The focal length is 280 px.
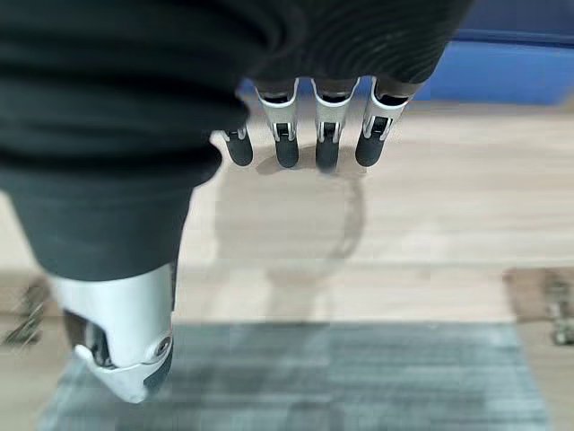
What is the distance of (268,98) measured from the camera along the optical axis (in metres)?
0.14

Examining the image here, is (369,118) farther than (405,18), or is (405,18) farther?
(369,118)

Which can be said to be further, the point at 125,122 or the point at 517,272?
the point at 517,272

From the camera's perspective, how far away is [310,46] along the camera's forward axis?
0.07 m

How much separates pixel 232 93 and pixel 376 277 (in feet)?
0.48

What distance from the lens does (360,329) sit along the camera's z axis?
17.8 centimetres

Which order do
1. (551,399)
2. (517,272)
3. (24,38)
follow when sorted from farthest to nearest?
1. (517,272)
2. (551,399)
3. (24,38)

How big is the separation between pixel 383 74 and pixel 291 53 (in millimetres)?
31

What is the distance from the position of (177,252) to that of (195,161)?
1.25 inches

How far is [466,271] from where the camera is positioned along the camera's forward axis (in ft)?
0.57

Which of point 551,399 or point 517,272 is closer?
point 551,399

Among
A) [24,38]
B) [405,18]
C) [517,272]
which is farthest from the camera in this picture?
[517,272]

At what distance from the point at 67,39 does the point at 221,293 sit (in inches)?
5.41

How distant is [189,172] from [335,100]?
10.4cm

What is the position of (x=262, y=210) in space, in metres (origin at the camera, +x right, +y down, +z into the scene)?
(-0.006, -0.011, 0.166)

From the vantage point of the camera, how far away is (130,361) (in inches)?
3.29

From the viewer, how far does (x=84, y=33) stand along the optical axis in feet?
0.12

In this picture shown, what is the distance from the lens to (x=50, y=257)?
2.39 inches

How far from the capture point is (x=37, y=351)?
169 mm

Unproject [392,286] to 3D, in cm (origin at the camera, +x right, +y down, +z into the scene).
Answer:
(7.7, 3.7, 18.1)

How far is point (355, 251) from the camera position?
15.6 cm

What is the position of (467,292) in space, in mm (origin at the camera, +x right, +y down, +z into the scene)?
(124, 40, 180)

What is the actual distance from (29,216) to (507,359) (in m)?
0.23
